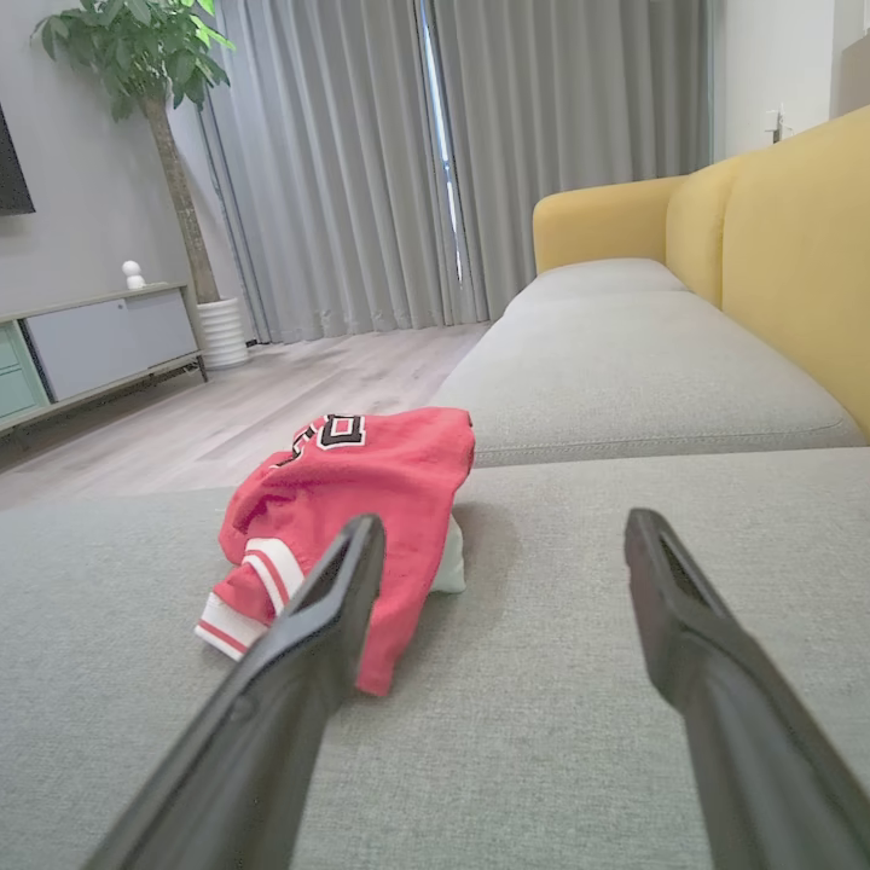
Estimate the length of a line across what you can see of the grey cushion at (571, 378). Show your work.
Real size ≈ 49.8 cm
Edge pixels: (443, 386), (796, 366)
Size in the image = sqrt((796 - 443)^2 + (386 - 366)^2) = 354 px
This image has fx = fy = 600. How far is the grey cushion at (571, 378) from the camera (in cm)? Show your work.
Distance = focal length * real size / size in the image = 600 * 49.8 / 354 = 84.4 cm
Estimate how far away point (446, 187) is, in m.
3.576
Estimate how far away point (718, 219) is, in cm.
156.3
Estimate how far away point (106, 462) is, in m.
2.014
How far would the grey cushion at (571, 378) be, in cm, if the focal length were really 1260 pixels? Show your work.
Distance = focal length * real size / size in the image = 1260 * 49.8 / 354 = 177.3 cm
